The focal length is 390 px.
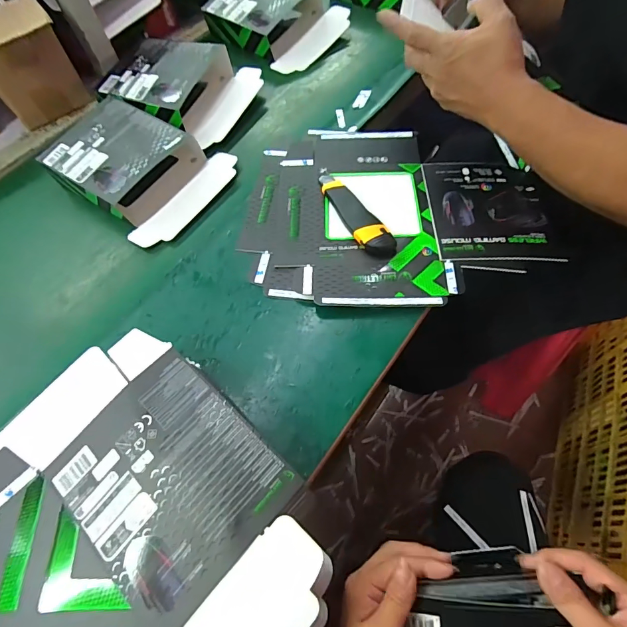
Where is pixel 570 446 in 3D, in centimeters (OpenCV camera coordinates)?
(64.9, 33.7, 98.5)

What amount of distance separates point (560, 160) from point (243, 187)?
40.8cm

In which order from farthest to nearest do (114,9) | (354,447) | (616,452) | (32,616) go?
(354,447), (616,452), (114,9), (32,616)

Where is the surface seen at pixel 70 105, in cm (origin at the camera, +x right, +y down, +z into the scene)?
(-45.1, -38.6, 72.4)

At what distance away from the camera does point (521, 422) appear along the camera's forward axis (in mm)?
1108

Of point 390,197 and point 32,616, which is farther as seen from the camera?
point 390,197

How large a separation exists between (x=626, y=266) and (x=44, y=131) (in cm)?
104.6

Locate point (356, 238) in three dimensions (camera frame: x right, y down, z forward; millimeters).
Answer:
(55, -96, 501)

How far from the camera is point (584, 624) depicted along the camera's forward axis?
11.81 inches

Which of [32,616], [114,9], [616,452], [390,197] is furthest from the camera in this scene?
[616,452]

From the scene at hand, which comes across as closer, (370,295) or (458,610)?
(458,610)

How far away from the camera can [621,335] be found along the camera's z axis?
37.34 inches

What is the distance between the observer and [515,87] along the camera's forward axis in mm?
432

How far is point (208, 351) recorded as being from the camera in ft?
1.497

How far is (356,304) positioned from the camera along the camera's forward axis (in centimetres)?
46.1

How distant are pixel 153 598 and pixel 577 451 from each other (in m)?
1.012

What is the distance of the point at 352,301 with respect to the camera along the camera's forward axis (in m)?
0.462

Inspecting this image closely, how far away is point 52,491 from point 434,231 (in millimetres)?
498

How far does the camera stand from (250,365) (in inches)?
17.48

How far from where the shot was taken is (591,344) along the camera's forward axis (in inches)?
41.93

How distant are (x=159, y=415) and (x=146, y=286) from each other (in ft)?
0.707

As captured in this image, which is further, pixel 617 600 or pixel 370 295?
pixel 370 295

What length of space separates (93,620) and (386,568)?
0.790 ft
